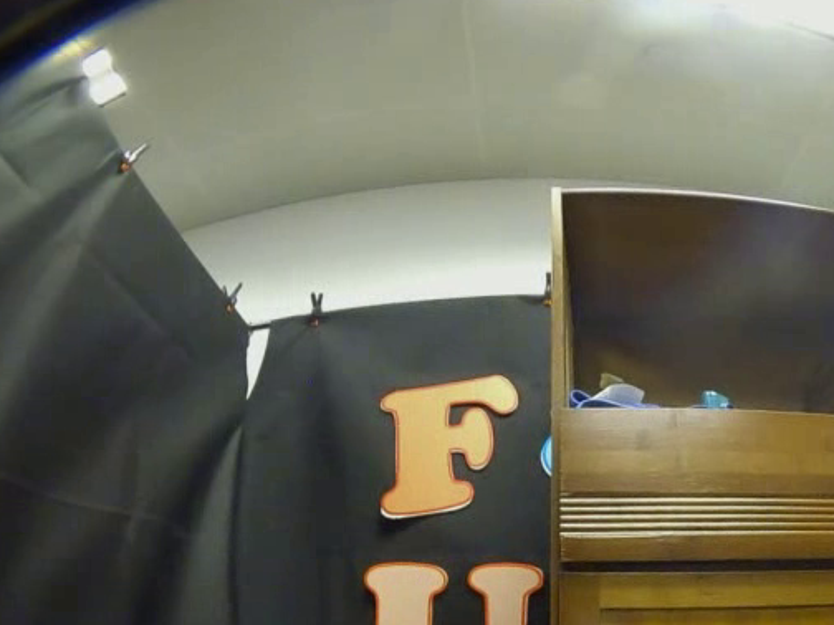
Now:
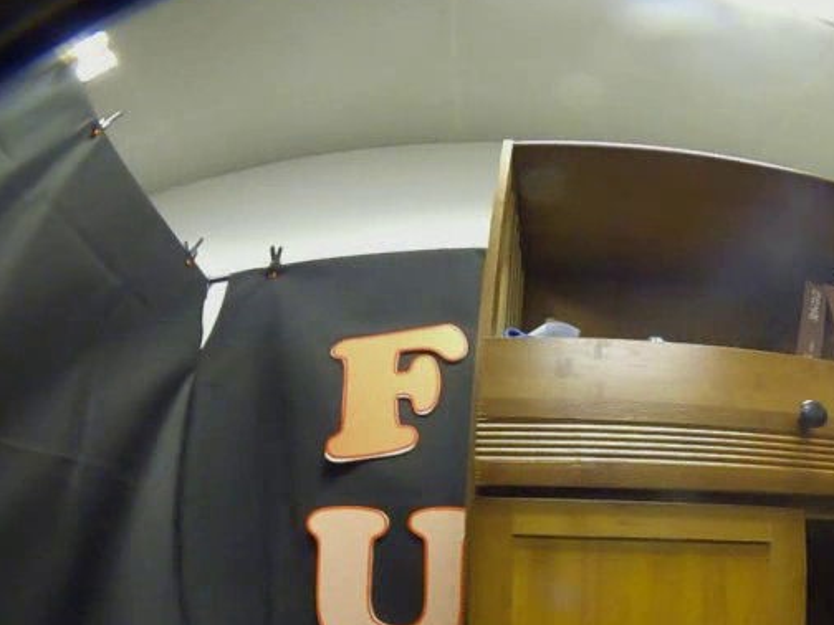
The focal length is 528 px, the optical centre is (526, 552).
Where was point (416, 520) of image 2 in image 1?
[475, 576]
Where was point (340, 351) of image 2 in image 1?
[390, 404]
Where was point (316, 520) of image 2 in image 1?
[374, 575]
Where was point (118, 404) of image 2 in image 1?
[169, 457]
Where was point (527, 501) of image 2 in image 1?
[613, 575]
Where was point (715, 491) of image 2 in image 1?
[791, 559]
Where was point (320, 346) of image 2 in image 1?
[369, 398]
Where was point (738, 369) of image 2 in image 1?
[805, 434]
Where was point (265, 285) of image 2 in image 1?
[308, 333]
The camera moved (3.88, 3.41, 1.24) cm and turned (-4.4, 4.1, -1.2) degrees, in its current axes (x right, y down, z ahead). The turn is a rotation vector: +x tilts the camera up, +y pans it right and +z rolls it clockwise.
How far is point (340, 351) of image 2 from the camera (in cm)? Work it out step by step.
In image 1: (390, 404)
Lens distortion: too large to triangulate
Depth ≈ 98.6 cm
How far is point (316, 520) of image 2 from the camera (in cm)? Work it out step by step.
In image 1: (374, 575)
Lens distortion: too large to triangulate
Depth ≈ 93.1 cm
